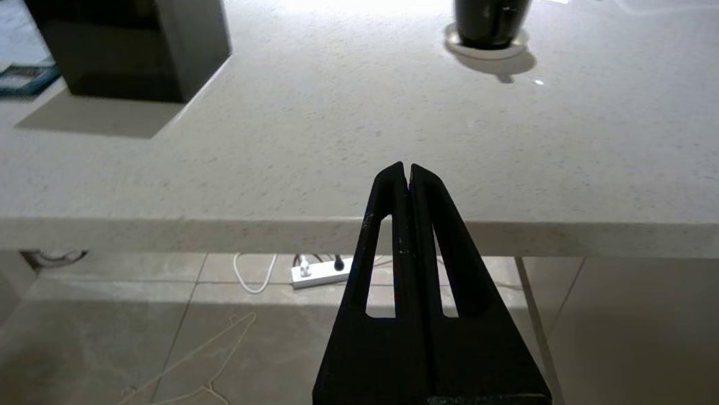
Not the pixel distance, the real one: how far is pixel <20, 350> from the power strip at pixel <320, 272>?
0.849 metres

How far is the power strip at pixel <320, 272> from me, looking through this camera?
1.350 metres

Given pixel <166, 375> and pixel <148, 122>, return the one closer to the camera.
pixel <148, 122>

How distant is pixel <111, 273> from pixel <642, 105>?
1.477 metres

Depth estimate for pixel <20, 350>, please.
1.230 metres

Calculate the distance from pixel <202, 279> to pixel <614, 6>.
1.246 metres

Quick one: depth of pixel <202, 279>?
1.374 metres

